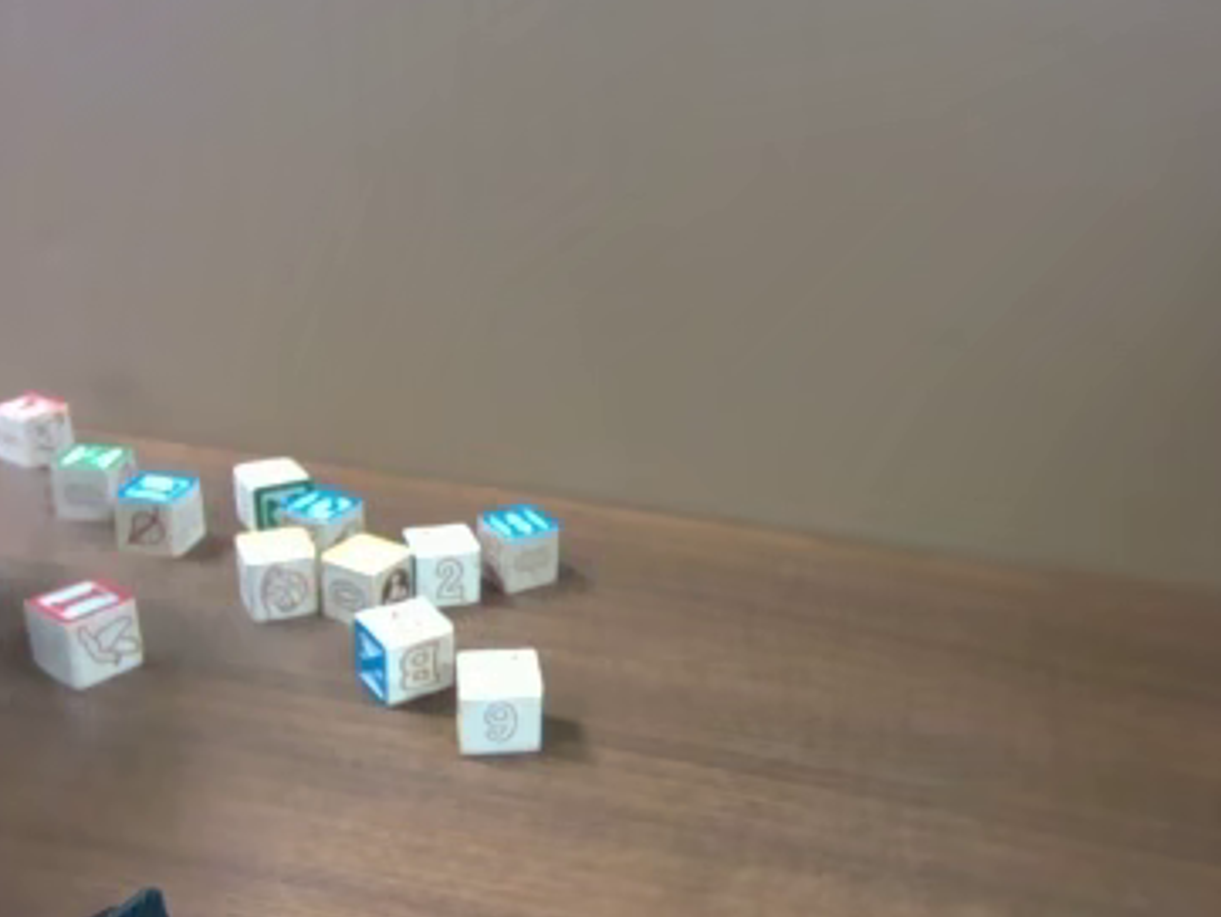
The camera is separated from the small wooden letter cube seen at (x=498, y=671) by 41.7 centimeters.
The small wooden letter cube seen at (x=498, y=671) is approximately 3.1 centimeters in width.
